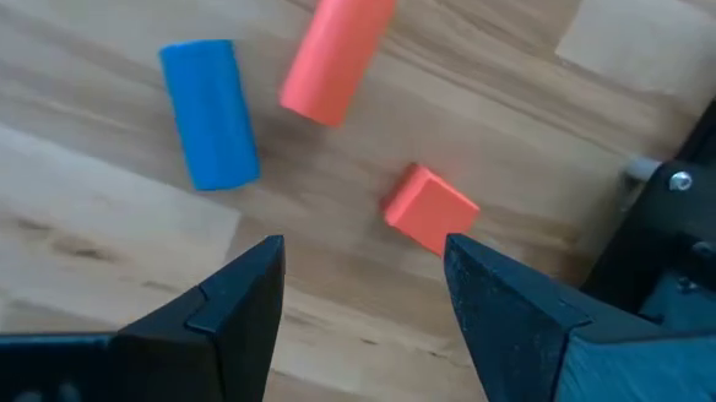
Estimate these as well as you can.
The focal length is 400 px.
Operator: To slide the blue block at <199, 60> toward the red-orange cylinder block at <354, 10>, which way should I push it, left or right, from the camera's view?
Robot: Right.
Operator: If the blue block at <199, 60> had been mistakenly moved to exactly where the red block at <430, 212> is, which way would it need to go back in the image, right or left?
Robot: Left.
